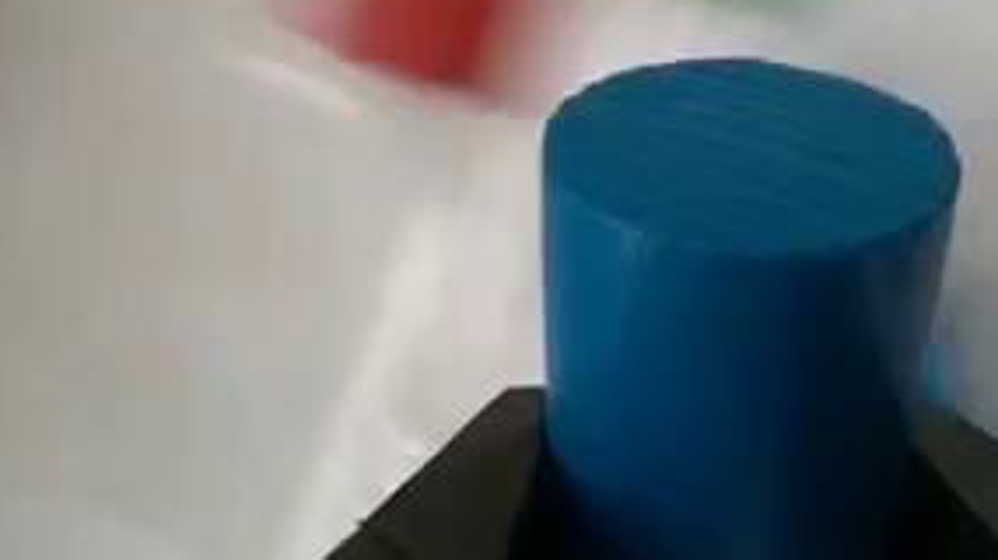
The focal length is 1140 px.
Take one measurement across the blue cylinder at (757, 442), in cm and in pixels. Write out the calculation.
Real span ≈ 2.6 cm
Edge pixels: (548, 442), (908, 442)
Apparent span = 908 - 548 = 360 px
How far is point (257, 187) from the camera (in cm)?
20.2
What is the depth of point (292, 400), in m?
0.206
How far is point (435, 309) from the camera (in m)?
0.199
